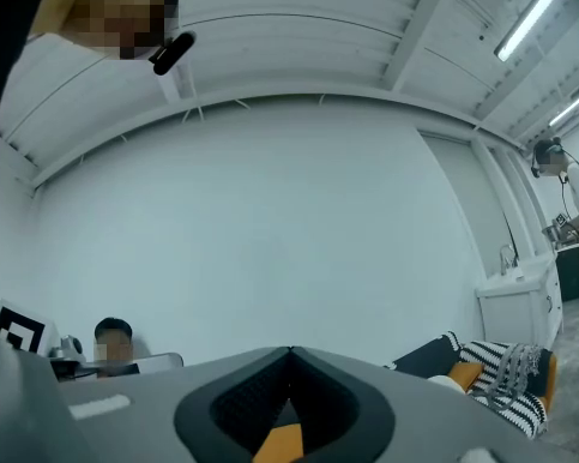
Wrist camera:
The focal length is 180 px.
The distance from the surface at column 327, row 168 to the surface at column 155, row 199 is 116.9 centimetres.
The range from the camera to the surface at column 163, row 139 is 128.2 centimetres.
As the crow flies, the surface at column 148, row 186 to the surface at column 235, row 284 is 94.9 centimetres.
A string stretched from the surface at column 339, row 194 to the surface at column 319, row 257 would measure 44.1 centimetres.
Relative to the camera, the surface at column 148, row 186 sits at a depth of 111.0 centimetres.
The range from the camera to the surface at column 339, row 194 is 115.8 centimetres.
